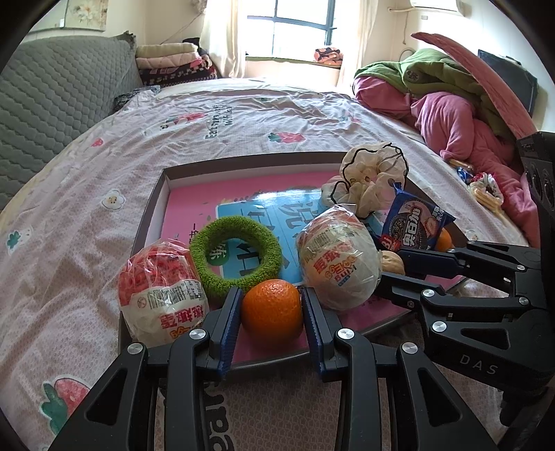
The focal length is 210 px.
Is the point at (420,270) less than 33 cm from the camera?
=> Yes
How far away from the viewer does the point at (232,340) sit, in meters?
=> 0.086 m
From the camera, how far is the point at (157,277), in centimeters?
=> 9.8 cm
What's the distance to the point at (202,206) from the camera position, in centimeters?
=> 22.1 cm
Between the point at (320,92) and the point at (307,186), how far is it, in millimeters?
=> 769 mm
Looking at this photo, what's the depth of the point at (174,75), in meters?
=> 1.194 m
